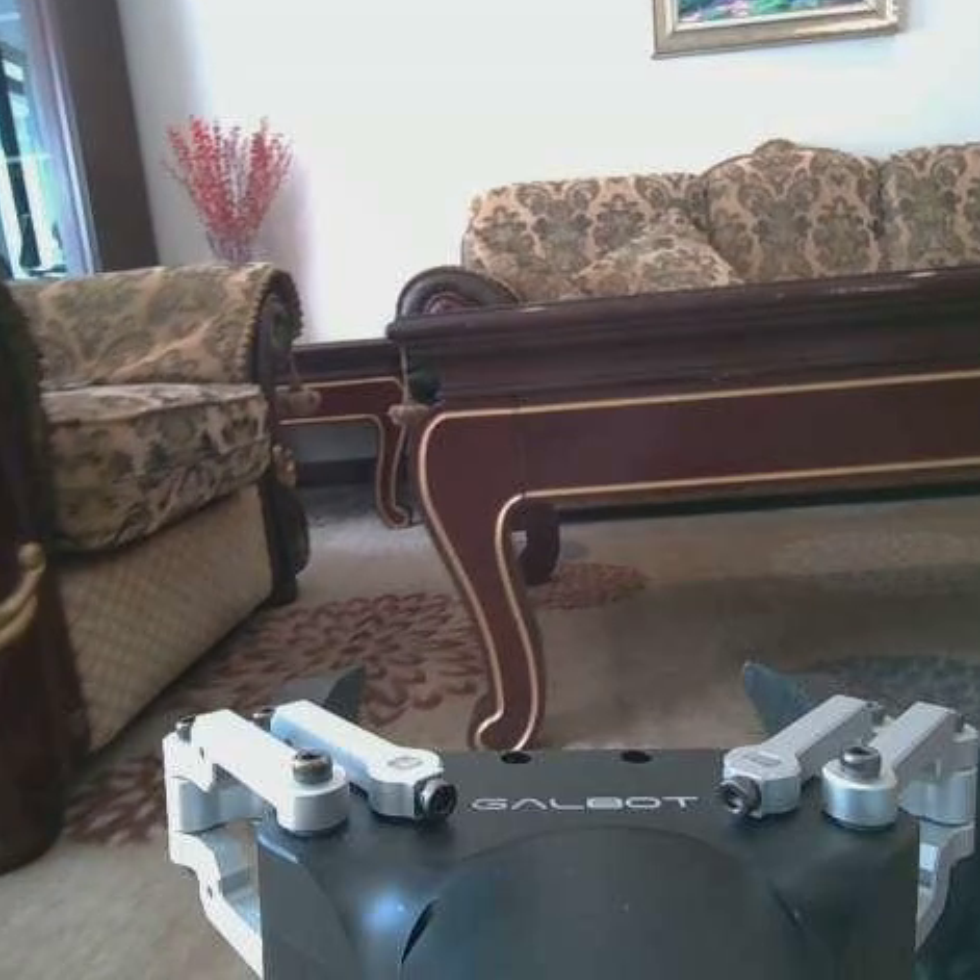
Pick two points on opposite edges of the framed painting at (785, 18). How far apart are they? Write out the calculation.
Real size ~ 78.0 cm
Edges: (656, 18), (899, 18)
Size in the image = 899 - 656 = 243 px
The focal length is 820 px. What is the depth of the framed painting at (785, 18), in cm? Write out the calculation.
Distance = focal length * real size / size in the image = 820 * 78.0 / 243 = 263.2 cm
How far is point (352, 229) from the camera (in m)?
2.878
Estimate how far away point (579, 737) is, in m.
0.994
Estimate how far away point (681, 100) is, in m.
2.734
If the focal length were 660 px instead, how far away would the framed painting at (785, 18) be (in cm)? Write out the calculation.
Distance = focal length * real size / size in the image = 660 * 78.0 / 243 = 211.9 cm
